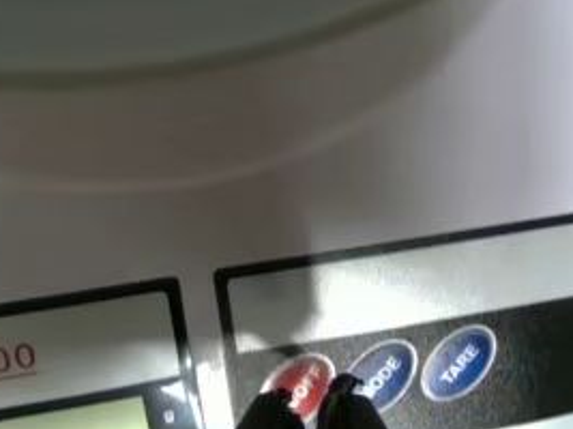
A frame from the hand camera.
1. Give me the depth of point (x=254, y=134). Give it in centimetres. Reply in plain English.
Its depth is about 10.5 cm.
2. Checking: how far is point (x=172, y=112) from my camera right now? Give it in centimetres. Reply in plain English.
Depth: 10.0 cm.
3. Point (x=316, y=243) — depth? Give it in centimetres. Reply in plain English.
I'd say 11.1 cm.
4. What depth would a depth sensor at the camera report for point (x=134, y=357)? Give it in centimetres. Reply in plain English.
It's about 11.2 cm away.
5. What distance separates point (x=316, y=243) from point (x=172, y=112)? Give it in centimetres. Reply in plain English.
Looks like 3.1 cm.
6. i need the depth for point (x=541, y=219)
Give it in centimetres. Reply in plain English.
Maybe 11.6 cm.
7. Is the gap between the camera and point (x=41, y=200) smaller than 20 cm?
Yes
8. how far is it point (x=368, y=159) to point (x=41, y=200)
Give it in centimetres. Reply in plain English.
Around 4.9 cm, point to point.
